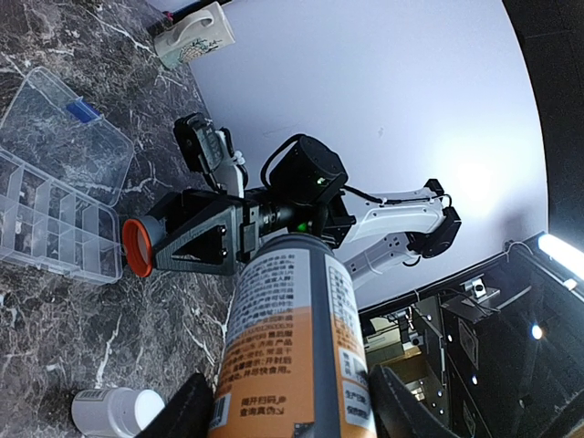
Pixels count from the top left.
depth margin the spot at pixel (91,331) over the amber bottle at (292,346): 10.4 cm
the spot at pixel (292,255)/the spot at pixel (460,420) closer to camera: the spot at pixel (292,255)
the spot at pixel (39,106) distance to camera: 19.5 cm
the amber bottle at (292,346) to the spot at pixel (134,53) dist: 49.4 cm
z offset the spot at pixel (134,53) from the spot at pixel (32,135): 21.9 cm
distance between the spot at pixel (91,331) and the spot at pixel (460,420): 713.0 cm
